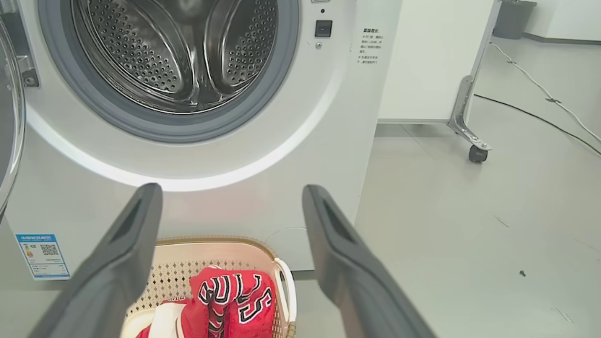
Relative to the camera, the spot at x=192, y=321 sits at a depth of 48 cm.
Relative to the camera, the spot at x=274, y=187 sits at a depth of 60 cm.
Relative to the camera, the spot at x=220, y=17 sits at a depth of 74 cm.
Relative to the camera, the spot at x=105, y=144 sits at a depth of 49 cm.
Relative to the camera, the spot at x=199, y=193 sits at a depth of 57 cm.
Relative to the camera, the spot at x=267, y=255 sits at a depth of 56 cm.
